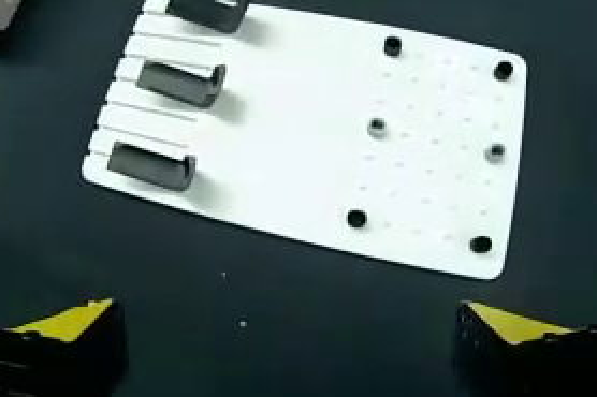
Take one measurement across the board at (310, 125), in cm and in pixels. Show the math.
Real size: about 15.8 cm
Edges: (287, 239), (333, 18)
Apparent size = sqrt((333 - 287)^2 + (239 - 18)^2) = 226 px
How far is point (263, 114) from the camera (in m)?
0.306
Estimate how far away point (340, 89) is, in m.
0.304
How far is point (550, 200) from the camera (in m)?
0.272
